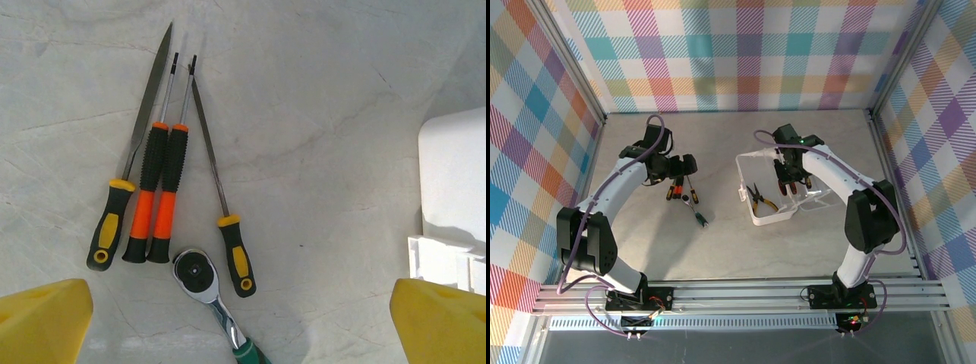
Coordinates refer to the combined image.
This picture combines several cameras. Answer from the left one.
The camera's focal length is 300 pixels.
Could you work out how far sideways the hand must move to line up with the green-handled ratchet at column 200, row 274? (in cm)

2.7cm left or so.

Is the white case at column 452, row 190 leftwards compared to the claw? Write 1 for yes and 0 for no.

0

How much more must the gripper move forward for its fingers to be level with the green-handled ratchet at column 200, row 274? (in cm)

Around 8.8cm forward.

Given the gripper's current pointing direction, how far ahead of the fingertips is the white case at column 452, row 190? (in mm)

141mm.

